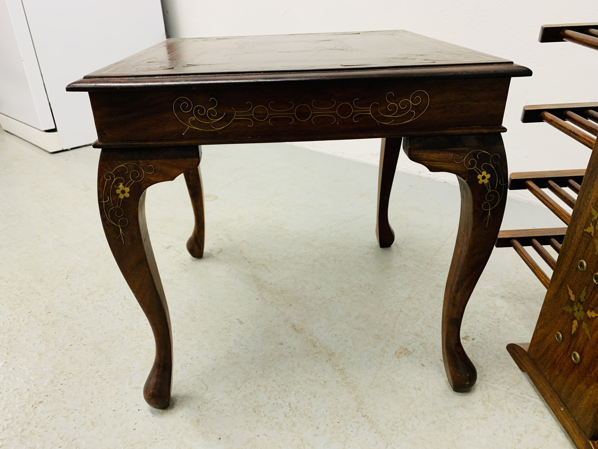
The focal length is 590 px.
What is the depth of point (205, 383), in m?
0.894
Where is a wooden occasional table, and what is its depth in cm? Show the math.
Position in the image: (299, 109)
Edges: (95, 145), (504, 130)
Size in the image = sqrt((504 - 95)^2 + (145 - 130)^2) = 409 px
Physical size: about 51.6 cm
Depth = focal length * physical size / size in the image = 590 * 51.6 / 409 = 74.4 cm
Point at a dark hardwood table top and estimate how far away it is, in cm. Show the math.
Position in the image: (293, 59)
Edges: (67, 87), (526, 69)
Size in the image = sqrt((526 - 67)^2 + (87 - 69)^2) = 459 px
Physical size: about 60.6 cm
Depth = focal length * physical size / size in the image = 590 * 60.6 / 459 = 77.9 cm
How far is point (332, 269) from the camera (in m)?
1.176
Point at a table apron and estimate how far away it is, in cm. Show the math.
Position in the image: (298, 110)
Edges: (95, 120), (505, 102)
Size in the image = sqrt((505 - 95)^2 + (120 - 102)^2) = 410 px
Physical size: about 50.6 cm
Depth = focal length * physical size / size in the image = 590 * 50.6 / 410 = 72.8 cm
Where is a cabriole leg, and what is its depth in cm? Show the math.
Position in the image: (137, 243)
Edges: (133, 150), (158, 406)
Size in the image = sqrt((158 - 133)^2 + (406 - 150)^2) = 257 px
Physical size: about 33.4 cm
Depth = focal length * physical size / size in the image = 590 * 33.4 / 257 = 76.7 cm
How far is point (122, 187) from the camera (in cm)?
73.8
